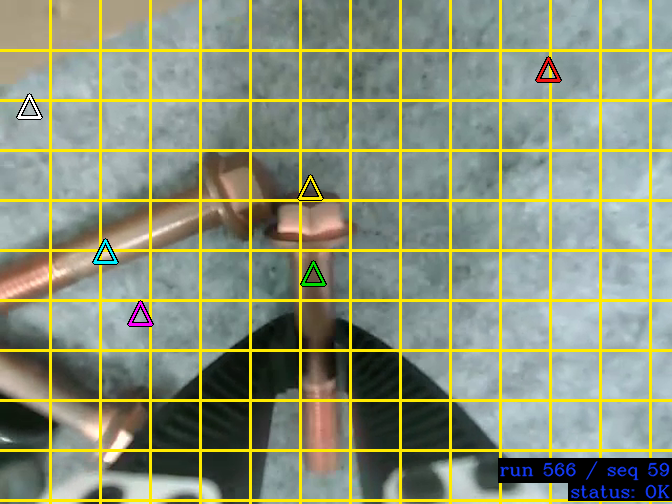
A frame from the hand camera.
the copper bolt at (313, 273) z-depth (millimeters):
102
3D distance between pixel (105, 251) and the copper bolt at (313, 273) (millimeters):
46
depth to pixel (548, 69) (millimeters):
111
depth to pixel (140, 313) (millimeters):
117
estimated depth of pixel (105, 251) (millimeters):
104
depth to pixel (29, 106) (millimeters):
104
